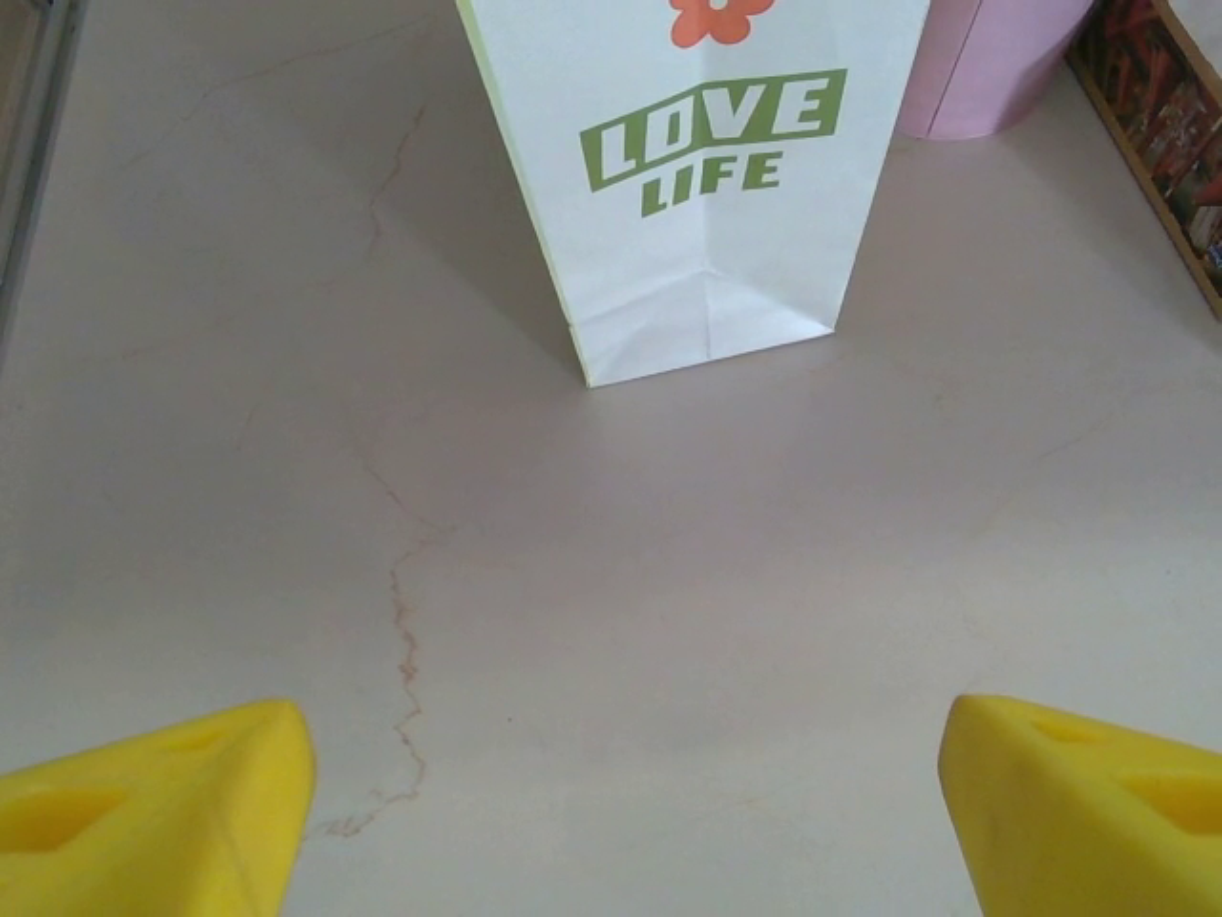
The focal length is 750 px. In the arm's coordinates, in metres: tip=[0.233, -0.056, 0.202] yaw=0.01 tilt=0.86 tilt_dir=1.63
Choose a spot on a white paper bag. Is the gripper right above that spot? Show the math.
White paper bag: pixel (697, 142)
Going straight down, the gripper lands at: (657, 764)
Offset right in the picture ~ 0.020 m
Offset up in the picture ~ 0.164 m
Picture right, in the arm's axes = (cos(yaw), sin(yaw)) = (cos(0.01), sin(0.01)) = (1.000, 0.010)
Picture up, in the arm's axes = (-sin(yaw), cos(yaw)) = (-0.010, 1.000)
Move = offset right * picture right + offset up * picture up = 0.020 * (1.000, 0.010) + 0.164 * (-0.010, 1.000) = (0.018, 0.164) m
New position = tip + move = (0.233, -0.056) + (0.018, 0.164) = (0.251, 0.108) m
Distance to move = sqrt(0.018**2 + 0.164**2) = 0.165 m
Lined up (within 0.02 m)? 0.165 >= 0.02, so no
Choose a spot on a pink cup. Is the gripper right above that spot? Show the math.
Pink cup: pixel (990, 56)
Going straight down, the gripper lands at: (657, 764)
Offset right in the picture ~ 0.150 m
Offset up in the picture ~ 0.272 m
Picture right, in the arm's axes = (cos(yaw), sin(yaw)) = (cos(0.01), sin(0.01)) = (1.000, 0.010)
Picture up, in the arm's axes = (-sin(yaw), cos(yaw)) = (-0.010, 1.000)
Move = offset right * picture right + offset up * picture up = 0.150 * (1.000, 0.010) + 0.272 * (-0.010, 1.000) = (0.147, 0.274) m
New position = tip + move = (0.233, -0.056) + (0.147, 0.274) = (0.380, 0.218) m
Distance to move = sqrt(0.147**2 + 0.274**2) = 0.311 m
Lined up (within 0.02 m)? 0.311 >= 0.02, so no
